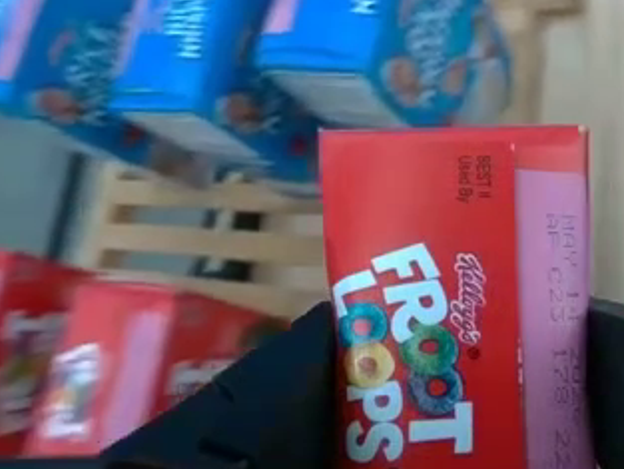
camera-to-red cereal box near (457,350) distance:
9 cm
line length pixel (108,232) to pixel (461,320):
32 cm
pixel (284,282) depth:
33 cm
pixel (116,136) depth estimate:
32 cm
how much farther pixel (30,216) is than pixel (461,320):
167 cm
distant one of pixel (329,332), pixel (108,232):
pixel (108,232)
pixel (226,202) range from camera:
35 cm
